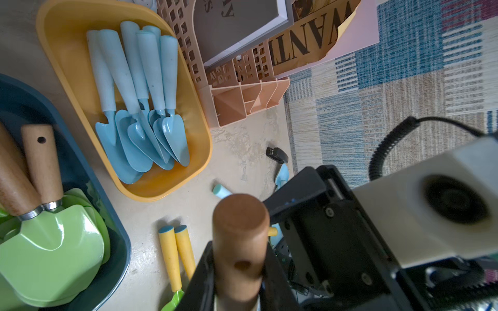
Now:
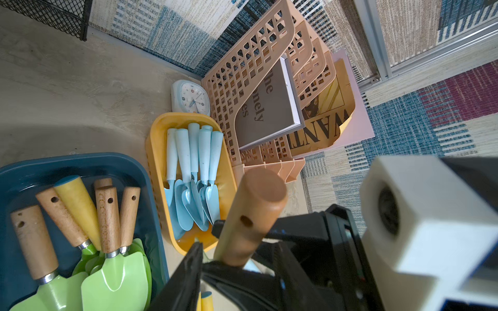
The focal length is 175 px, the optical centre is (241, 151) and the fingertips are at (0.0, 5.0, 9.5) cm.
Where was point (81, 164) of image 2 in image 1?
out of view
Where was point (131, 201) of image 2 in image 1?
[39, 145]
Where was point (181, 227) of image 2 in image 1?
[135, 169]
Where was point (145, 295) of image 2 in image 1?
[101, 247]
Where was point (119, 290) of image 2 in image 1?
[61, 248]
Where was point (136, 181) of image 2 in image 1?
[42, 114]
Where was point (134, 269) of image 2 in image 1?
[75, 224]
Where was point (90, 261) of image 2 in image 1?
[4, 224]
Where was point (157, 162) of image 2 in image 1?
[64, 83]
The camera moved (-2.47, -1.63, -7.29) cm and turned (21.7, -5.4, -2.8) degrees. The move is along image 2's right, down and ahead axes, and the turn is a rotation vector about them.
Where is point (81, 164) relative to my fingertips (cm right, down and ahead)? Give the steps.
Match in image 1: out of view, so can't triangulate
Estimated depth ≈ 22.9 cm
Right of the camera = (x − centre x) × depth ÷ focal length = (81 − 241) × 22.9 ÷ 175 = -20.9 cm
Down from the camera = (y − centre y) × depth ÷ focal length = (164 − 151) × 22.9 ÷ 175 = 1.7 cm
Offset = (right, down, depth) − fingertips = (-20.9, 1.7, 22.9) − (0.0, 5.0, 9.5) = (-20.9, -3.3, 13.4) cm
Between the fingers? no
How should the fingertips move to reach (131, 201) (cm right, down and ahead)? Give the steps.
Match in image 1: (39, 145)
Lens distortion: small
Without the rotation = (39, 145) rotated by (-21.7, 5.4, 2.8) degrees = (65, 202)
Shift in x = 65 − 131 = -66 px
Pixels from centre = 65 − 241 = -176 px
Depth = (focal length × move right − pixels from centre × move ahead) ÷ shift = (175 × (-2.47) − (-176) × (-7.29)) ÷ (-66) = (-432.25 − 1283.04) ÷ (-66) = -1715.29 ÷ (-66) = 26.0 cm
Right of the camera ≈ -16.4 cm
Down from the camera ≈ 7.1 cm
Offset = (right, down, depth) − fingertips = (-16.4, 7.1, 26.0) − (0.0, 5.0, 9.5) = (-16.4, 2.1, 16.5) cm
Between the fingers? no
